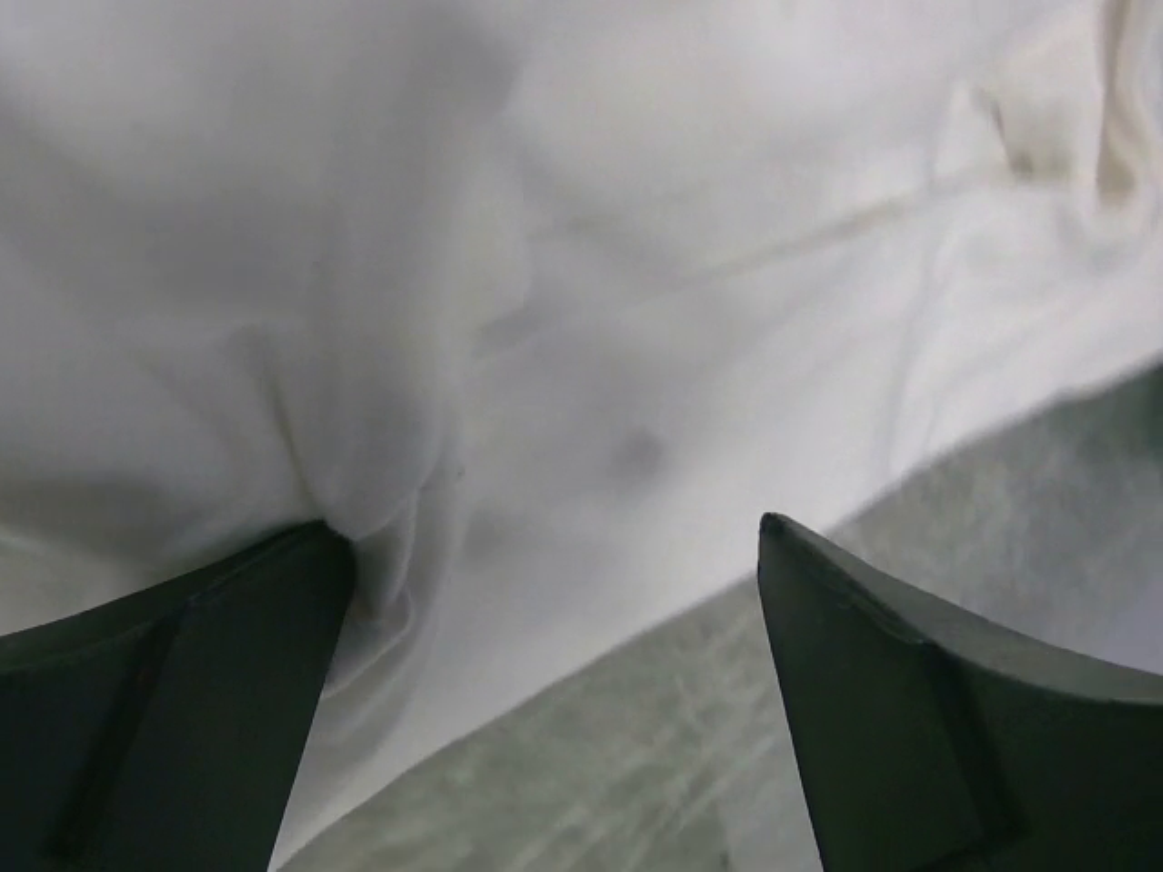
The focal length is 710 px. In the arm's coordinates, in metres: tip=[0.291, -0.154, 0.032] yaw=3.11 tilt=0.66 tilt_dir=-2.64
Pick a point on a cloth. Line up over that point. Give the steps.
Cloth: at (578, 286)
Going straight down, the gripper lands at: (503, 475)
Offset right in the image ~ 0.022 m
Offset up in the image ~ 0.041 m
Image right, in the arm's axes = (cos(yaw), sin(yaw)) = (cos(3.11), sin(3.11)) = (-1.000, 0.032)
Image up, in the arm's axes = (-sin(yaw), cos(yaw)) = (-0.032, -1.000)
Move = offset right * image right + offset up * image up = 0.022 * (-1.000, 0.032) + 0.041 * (-0.032, -1.000) = (-0.023, -0.040) m
Goal = tip + move = (0.291, -0.154) + (-0.023, -0.040) = (0.268, -0.194) m
Distance to move = sqrt((-0.023)**2 + (-0.040)**2) = 0.046 m
Lined up to begin with (within 0.02 m)? 0.046 >= 0.02, so no
